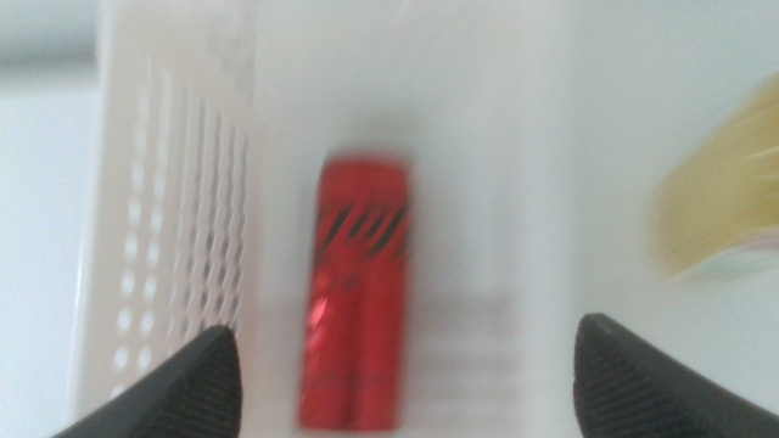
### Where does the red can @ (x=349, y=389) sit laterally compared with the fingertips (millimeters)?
left: 20 millimeters

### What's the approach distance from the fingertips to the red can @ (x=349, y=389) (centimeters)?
around 8.9 centimeters

